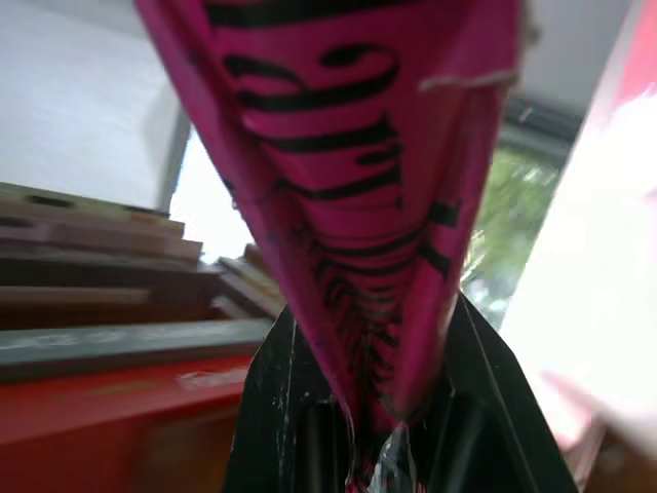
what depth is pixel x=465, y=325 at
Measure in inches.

2.8 in

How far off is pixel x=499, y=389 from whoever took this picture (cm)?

6.1 cm

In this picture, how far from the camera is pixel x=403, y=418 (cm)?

6.4 cm

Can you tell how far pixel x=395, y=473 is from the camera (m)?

0.066 m

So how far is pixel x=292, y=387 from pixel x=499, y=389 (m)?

0.031 m

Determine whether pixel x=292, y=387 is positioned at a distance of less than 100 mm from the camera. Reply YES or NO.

YES

